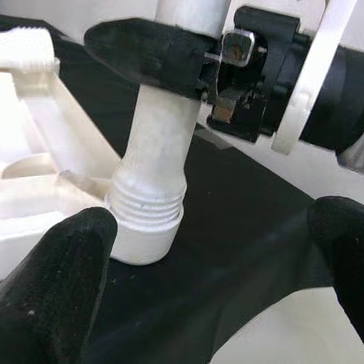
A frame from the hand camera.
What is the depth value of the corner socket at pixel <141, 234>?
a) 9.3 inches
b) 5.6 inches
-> a
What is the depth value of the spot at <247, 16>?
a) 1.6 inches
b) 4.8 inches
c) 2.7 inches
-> b
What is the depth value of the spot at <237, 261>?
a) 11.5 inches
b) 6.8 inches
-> a
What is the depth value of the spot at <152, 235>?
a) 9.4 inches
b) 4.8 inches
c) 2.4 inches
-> a
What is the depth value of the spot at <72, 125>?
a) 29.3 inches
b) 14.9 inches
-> b
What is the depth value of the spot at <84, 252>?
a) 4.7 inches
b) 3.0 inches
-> b
